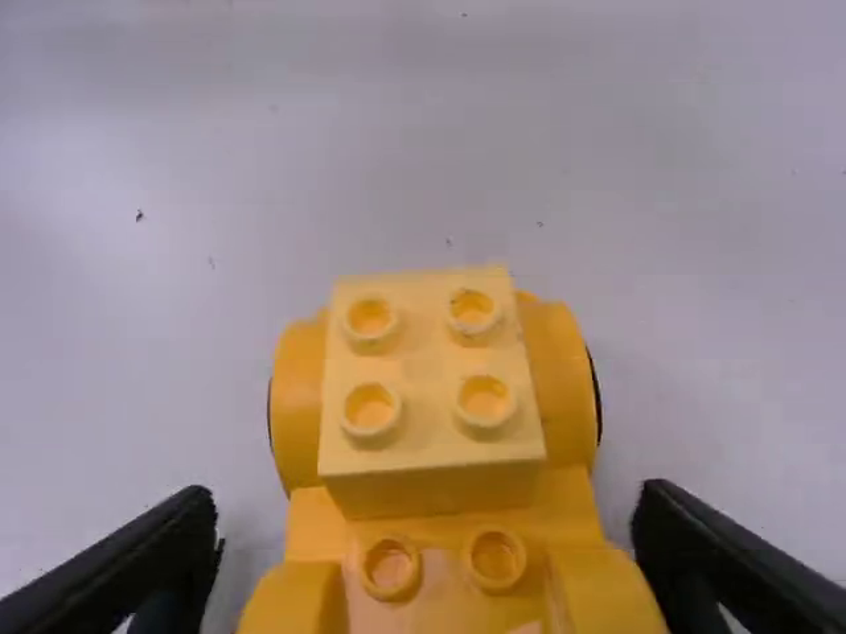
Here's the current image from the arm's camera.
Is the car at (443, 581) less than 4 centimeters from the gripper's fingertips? Yes.
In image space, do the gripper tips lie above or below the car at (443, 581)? Above.
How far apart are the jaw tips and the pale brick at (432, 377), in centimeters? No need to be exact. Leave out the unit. 3
